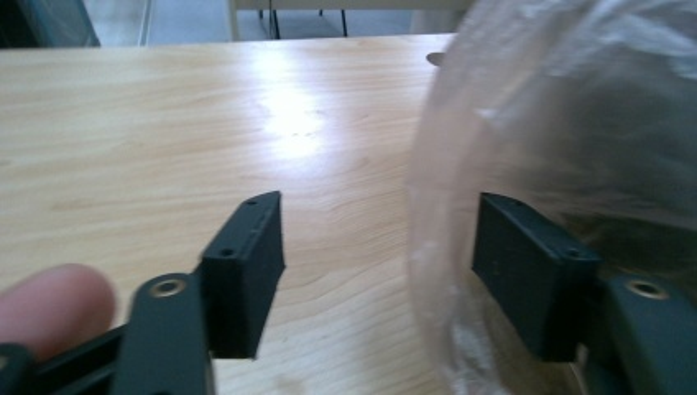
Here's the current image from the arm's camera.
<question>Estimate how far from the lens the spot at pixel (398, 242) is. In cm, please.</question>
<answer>Somewhere near 22.9 centimeters.</answer>
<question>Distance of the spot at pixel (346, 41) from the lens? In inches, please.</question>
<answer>Approximately 18.0 inches.</answer>
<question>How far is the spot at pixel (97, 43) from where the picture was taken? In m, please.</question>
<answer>About 1.563 meters.</answer>
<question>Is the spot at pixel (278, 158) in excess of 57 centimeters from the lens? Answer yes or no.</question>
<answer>No.</answer>
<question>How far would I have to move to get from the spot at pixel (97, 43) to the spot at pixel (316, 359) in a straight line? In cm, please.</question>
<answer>It comes to 192.4 centimeters.</answer>
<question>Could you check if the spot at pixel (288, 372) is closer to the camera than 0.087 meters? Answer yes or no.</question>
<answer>No.</answer>
